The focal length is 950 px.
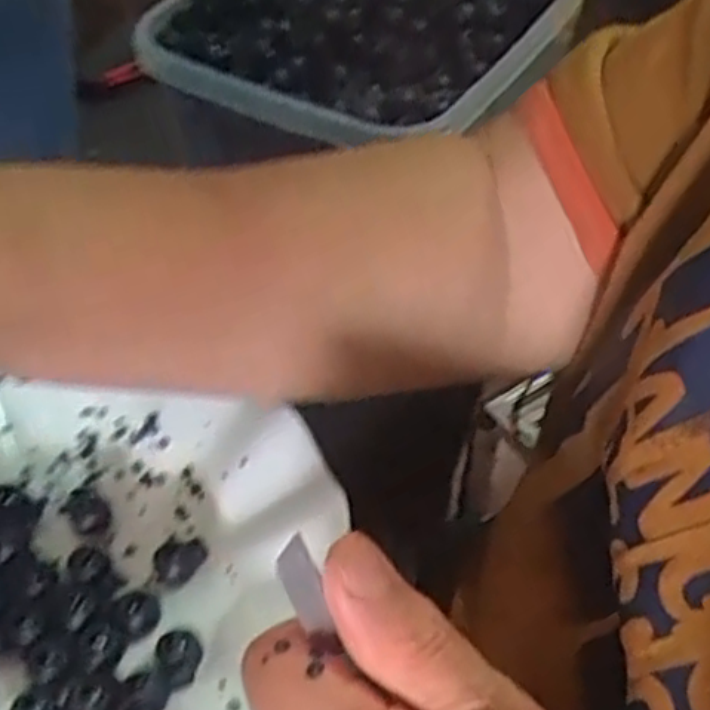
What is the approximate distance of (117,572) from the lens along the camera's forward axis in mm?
343

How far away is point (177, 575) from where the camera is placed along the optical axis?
340 mm

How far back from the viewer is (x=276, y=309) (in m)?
0.288

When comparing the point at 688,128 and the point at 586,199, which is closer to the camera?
the point at 688,128

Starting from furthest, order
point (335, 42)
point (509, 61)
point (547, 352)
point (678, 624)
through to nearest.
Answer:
point (335, 42) > point (509, 61) > point (547, 352) > point (678, 624)

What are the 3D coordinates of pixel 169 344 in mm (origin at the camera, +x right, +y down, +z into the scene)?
(-52, -3, 271)

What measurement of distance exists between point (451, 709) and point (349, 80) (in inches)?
13.97

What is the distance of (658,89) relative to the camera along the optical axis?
287 mm

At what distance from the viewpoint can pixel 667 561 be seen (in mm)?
254

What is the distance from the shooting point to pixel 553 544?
340 millimetres

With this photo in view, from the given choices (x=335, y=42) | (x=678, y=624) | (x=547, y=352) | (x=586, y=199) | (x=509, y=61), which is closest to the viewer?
(x=678, y=624)

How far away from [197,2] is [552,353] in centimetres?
23.9

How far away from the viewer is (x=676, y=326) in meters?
0.258

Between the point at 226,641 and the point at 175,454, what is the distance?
8.2 cm

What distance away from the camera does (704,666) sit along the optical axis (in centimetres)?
23.6

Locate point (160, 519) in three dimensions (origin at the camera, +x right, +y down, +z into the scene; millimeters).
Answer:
(-73, 62, 363)

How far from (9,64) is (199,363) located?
8.60 inches

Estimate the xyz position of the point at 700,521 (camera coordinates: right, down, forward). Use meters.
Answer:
(0.094, 0.045, 0.251)

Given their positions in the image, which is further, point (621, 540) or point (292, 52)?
point (292, 52)

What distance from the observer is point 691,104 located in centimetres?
27.9

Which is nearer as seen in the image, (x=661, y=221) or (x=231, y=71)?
(x=661, y=221)

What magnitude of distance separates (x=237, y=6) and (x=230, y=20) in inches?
0.54

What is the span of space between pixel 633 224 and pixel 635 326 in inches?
1.36
